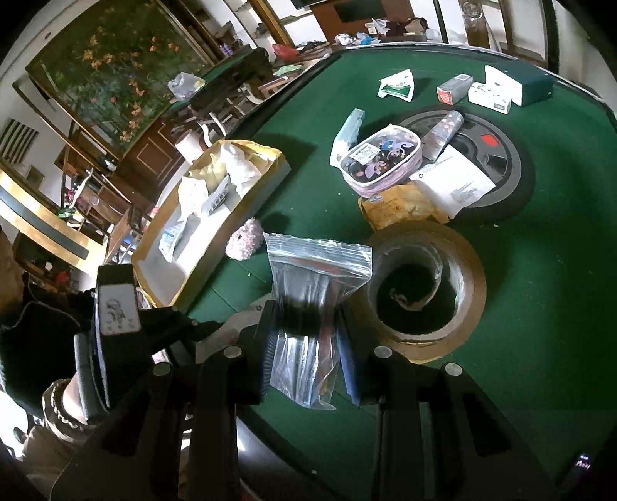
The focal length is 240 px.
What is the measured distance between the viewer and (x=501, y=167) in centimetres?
20.2

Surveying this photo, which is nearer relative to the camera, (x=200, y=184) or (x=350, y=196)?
(x=350, y=196)

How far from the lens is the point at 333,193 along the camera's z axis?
29.4 cm

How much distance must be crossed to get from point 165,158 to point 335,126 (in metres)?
3.01

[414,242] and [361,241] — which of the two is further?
[361,241]

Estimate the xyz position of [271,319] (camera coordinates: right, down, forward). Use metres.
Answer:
(-0.015, 0.030, 0.100)

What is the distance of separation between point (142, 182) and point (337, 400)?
3158 millimetres

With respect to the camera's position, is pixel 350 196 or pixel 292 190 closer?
pixel 350 196

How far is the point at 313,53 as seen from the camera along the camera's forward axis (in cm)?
191.6

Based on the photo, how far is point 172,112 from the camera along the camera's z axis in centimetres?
153.8

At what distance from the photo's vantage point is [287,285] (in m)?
0.11

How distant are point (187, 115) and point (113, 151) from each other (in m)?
1.53

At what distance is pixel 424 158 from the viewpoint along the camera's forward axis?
254mm

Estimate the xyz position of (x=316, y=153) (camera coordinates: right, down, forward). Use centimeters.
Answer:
(1.8, -15.3, 34.8)

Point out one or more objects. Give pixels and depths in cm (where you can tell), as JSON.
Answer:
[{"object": "black disc", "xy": [497, 165], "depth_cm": 20.5}, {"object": "tape roll", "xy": [424, 285], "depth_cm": 19.4}, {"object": "yellow packet", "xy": [397, 208], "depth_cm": 21.2}, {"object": "clear pencil case", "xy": [380, 157]}, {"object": "toy", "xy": [245, 238], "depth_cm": 28.2}, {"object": "box", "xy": [231, 216], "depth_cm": 30.3}]

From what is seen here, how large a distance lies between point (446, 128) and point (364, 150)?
12.2cm

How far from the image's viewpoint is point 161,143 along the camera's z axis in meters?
2.39

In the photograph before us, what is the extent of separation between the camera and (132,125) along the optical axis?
204.4 cm
